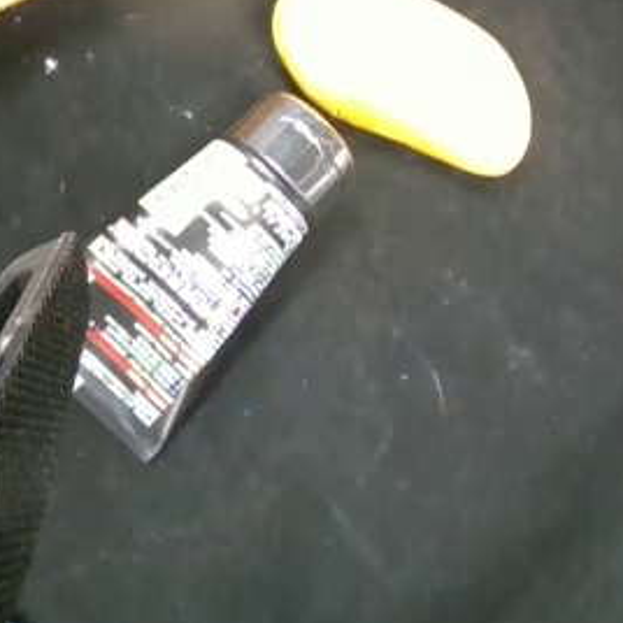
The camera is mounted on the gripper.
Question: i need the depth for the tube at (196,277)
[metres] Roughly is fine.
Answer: Roughly 0.26 m.

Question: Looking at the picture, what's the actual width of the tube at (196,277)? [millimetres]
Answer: About 54 mm across.

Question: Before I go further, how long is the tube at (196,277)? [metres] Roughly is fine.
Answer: Around 0.13 m, longest side.

